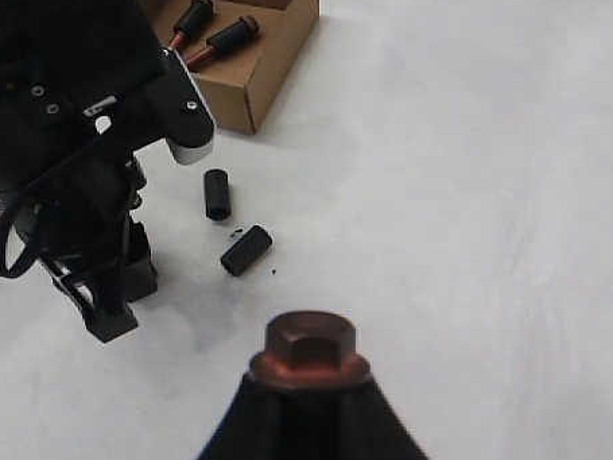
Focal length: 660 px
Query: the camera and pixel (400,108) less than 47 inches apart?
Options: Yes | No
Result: Yes
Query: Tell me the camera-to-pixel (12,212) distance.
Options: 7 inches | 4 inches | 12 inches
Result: 12 inches
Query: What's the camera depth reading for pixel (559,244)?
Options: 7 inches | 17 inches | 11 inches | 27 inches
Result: 17 inches
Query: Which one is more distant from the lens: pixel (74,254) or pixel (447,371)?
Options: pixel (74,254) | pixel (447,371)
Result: pixel (447,371)
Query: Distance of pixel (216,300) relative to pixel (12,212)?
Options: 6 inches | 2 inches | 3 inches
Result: 6 inches
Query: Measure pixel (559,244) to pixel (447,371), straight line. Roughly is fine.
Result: 5 inches
